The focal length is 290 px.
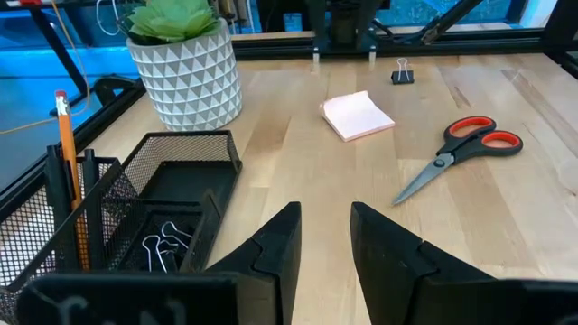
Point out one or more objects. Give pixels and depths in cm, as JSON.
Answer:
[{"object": "orange pencil", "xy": [67, 135], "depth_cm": 21.5}]

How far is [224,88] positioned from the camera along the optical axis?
0.388 m

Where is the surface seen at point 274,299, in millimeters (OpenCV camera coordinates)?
(-3, 26, 56)

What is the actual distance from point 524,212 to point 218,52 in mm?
368

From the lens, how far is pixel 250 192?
31.8 centimetres

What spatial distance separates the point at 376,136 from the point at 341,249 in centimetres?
17.3

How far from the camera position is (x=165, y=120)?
40.6 cm

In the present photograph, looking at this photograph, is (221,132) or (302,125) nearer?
(221,132)

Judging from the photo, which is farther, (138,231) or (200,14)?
(200,14)

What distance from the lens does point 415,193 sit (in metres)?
0.296

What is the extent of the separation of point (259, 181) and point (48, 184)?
18.5cm

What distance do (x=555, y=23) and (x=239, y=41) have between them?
575mm

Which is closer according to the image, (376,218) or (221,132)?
(376,218)

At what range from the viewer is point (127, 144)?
412 mm

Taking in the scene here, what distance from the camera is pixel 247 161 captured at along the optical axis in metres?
0.359

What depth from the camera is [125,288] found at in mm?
34

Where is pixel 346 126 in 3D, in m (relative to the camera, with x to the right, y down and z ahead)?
(0.071, -0.051, 0.383)

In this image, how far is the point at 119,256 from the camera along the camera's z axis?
24.3cm
